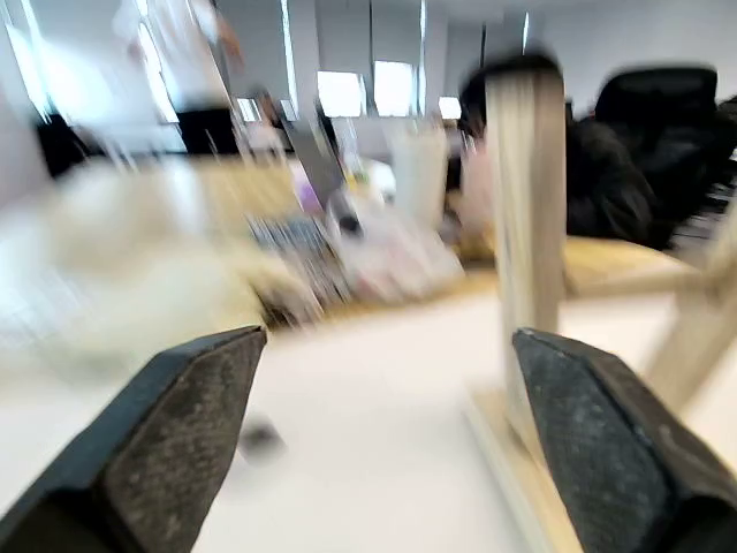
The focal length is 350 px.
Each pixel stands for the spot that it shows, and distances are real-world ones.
Any idea how far point (x=247, y=387) is from point (x=112, y=525)?
Answer:
roughly 4.1 cm
Along the camera's optical axis, how much farther is point (x=570, y=442) than point (x=112, y=525)?
Answer:
roughly 2.0 cm
between point (x=247, y=387) and point (x=200, y=394) which is further from camera
Answer:
point (x=247, y=387)
In this picture, how far from the camera is point (x=608, y=355)?
Answer:
roughly 7.0 cm
Could you tell me how far apart point (x=577, y=444) and point (x=200, y=394) really are?
Answer:
roughly 7.3 cm
Range to point (x=156, y=520)?
Answer:
roughly 5.5 cm
